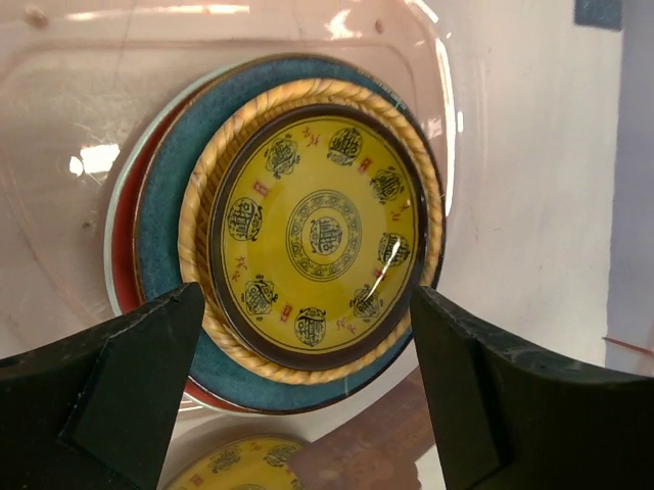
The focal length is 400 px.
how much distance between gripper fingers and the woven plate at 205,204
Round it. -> 8 centimetres
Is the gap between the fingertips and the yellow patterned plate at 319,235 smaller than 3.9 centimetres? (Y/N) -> N
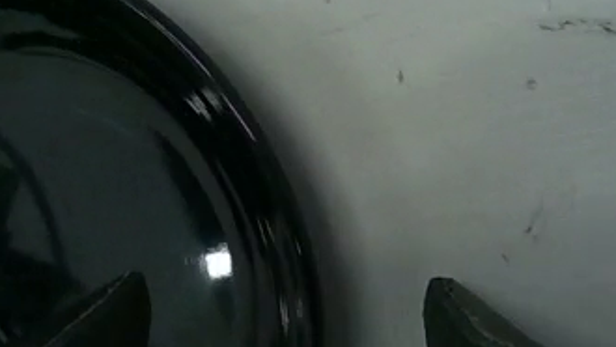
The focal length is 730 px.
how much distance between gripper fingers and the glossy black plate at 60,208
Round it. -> 7 centimetres
